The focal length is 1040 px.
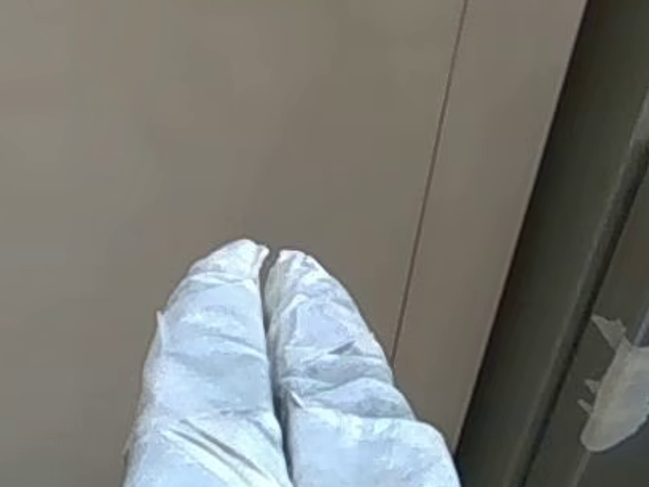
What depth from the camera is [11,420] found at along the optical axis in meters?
0.617

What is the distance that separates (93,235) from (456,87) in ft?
0.664

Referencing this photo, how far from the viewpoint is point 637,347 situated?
60.9 cm

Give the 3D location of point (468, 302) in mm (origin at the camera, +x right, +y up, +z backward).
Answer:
(88, -38, -685)

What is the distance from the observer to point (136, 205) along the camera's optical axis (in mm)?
538

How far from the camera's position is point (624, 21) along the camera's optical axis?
58.0 cm

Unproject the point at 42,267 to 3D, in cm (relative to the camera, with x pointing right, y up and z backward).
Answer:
(-15.3, -1.2, -54.6)

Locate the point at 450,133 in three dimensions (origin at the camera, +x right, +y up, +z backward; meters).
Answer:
(0.063, 0.058, -0.578)

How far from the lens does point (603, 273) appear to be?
0.644 m

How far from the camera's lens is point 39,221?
525 mm

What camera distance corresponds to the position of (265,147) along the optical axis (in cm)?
54.2

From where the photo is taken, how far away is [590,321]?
25.78 inches

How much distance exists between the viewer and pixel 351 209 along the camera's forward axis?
592 mm
